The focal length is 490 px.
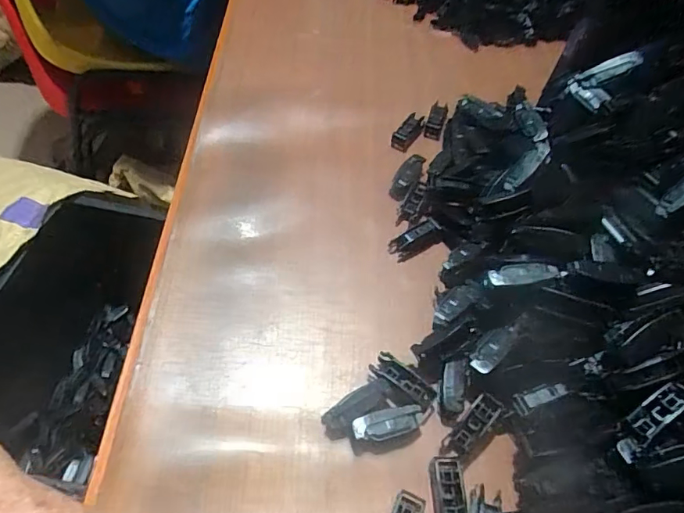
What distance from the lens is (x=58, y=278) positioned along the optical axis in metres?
0.908

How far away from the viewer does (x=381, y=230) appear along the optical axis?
0.442m

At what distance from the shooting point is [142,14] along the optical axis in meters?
0.785

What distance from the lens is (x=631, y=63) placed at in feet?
1.421

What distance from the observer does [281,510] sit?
0.976 ft

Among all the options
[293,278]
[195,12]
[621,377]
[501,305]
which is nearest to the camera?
[621,377]

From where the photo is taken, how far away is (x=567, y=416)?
0.307 meters

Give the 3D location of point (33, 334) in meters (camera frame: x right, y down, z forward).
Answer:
(-0.610, 0.154, 0.971)

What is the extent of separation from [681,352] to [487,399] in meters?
0.120

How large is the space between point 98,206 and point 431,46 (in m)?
0.577

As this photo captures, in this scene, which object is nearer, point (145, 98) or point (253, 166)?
point (253, 166)

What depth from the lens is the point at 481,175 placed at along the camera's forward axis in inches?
17.73

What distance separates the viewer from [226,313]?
1.227ft

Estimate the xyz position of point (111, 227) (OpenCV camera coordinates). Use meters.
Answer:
(-0.390, -0.048, 0.831)

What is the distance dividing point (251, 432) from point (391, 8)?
63.1 cm

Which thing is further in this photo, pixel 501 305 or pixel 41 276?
pixel 41 276

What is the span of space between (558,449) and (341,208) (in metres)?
0.257

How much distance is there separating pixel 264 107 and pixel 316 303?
251mm

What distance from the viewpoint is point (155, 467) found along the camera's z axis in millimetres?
302

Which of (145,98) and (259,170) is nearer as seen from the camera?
(259,170)

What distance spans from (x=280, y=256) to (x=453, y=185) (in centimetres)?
17.1

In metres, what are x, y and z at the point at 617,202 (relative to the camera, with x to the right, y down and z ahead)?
(0.210, -0.041, 0.373)

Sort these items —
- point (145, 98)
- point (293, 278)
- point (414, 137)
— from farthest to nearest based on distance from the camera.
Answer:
point (145, 98) → point (414, 137) → point (293, 278)
